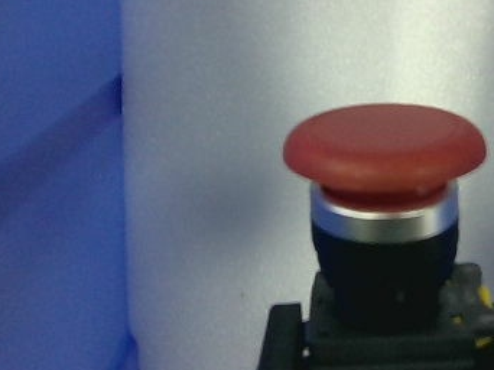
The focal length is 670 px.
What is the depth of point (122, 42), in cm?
18.4
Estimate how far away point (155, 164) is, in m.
0.194
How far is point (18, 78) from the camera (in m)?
0.126
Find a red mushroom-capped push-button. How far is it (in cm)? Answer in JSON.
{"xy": [392, 156], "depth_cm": 12.8}
